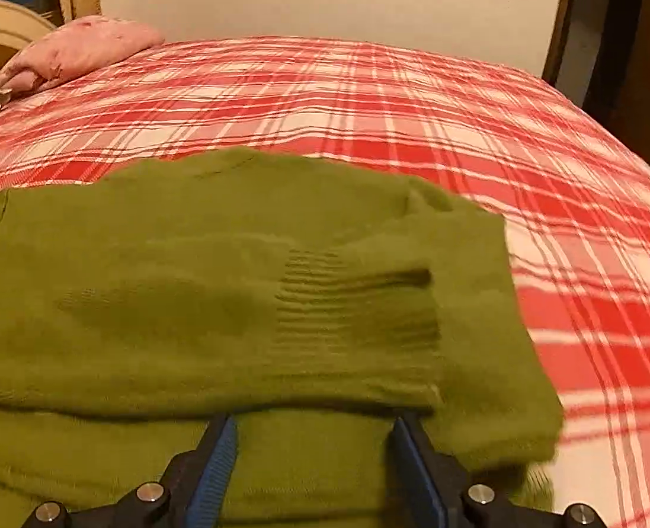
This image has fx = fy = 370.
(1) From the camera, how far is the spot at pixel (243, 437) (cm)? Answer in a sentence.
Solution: Seen from the camera, the spot at pixel (243, 437) lies at a depth of 10.1 cm.
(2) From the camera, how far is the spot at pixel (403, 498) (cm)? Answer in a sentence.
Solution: Seen from the camera, the spot at pixel (403, 498) lies at a depth of 8.9 cm.
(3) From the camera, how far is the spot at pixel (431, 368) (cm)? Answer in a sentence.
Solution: Seen from the camera, the spot at pixel (431, 368) lies at a depth of 11.2 cm.
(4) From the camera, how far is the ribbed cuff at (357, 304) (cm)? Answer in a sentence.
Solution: Seen from the camera, the ribbed cuff at (357, 304) lies at a depth of 13.1 cm.
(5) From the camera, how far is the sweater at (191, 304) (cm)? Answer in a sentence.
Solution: Seen from the camera, the sweater at (191, 304) lies at a depth of 12.6 cm.
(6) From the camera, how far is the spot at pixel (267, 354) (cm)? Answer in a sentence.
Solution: Seen from the camera, the spot at pixel (267, 354) lies at a depth of 11.8 cm.
